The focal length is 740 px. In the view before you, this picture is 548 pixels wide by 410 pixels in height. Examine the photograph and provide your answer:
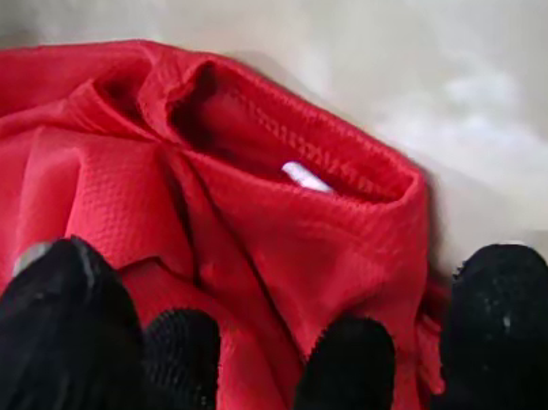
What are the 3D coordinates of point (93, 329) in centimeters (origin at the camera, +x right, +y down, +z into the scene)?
(-1.9, 1.3, 7.5)

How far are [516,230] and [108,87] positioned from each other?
0.339 ft

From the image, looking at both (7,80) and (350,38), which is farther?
(7,80)

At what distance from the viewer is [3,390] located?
0.068 m

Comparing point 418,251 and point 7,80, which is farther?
point 7,80

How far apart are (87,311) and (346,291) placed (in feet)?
0.308

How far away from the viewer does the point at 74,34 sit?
20.5cm

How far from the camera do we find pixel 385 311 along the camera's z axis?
0.525ft

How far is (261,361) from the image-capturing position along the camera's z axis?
7.37 inches

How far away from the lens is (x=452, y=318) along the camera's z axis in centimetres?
11.8

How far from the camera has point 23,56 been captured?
215 mm

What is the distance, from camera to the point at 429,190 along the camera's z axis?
154 mm

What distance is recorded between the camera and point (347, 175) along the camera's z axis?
0.531 feet

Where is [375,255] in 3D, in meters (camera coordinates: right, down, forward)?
(0.021, 0.011, 0.157)

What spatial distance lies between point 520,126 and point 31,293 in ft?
0.299

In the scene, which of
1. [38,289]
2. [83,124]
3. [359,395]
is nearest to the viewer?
[38,289]

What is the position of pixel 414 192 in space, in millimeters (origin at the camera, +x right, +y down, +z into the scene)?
(27, -2, 151)

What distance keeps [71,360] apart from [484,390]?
0.066 meters

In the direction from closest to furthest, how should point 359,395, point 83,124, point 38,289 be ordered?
point 38,289, point 359,395, point 83,124

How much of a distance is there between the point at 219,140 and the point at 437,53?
0.061 meters

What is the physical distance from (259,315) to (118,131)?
2.29 inches

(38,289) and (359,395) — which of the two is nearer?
(38,289)

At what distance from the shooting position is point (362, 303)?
0.529ft
